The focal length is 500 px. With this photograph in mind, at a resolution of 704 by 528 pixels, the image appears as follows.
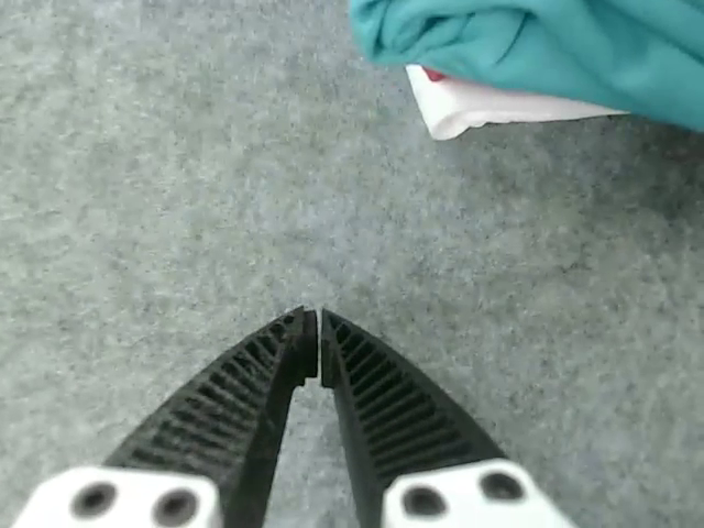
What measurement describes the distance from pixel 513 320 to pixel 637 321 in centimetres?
3.2

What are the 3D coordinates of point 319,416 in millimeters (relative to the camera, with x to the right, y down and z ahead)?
(-7, 42, 132)

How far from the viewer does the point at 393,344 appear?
5.25 inches

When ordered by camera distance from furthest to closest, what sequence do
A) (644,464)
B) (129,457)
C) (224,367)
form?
(644,464) > (224,367) > (129,457)

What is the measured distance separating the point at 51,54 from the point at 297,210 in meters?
0.085

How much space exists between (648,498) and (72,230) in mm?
169

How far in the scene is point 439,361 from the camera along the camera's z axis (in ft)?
0.433

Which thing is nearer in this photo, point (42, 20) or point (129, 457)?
point (129, 457)

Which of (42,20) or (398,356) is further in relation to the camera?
(42,20)

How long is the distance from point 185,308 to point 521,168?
0.323 ft

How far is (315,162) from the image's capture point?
5.40 inches

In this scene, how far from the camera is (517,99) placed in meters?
0.116

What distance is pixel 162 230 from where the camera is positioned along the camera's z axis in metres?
0.138

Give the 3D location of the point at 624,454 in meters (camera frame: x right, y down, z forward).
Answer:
(0.071, 0.050, 0.128)

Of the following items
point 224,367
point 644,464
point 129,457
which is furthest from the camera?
point 644,464

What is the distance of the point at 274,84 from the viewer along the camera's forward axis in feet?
0.457

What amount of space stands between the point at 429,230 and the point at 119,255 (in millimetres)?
85

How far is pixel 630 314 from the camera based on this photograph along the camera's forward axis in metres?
0.131

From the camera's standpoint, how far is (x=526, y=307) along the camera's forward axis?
13.2cm

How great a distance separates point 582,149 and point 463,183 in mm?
33

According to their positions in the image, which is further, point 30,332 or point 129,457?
point 30,332

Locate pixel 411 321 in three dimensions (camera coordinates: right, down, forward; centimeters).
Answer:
(1.8, 1.7, 13.3)

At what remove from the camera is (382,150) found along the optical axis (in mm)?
137
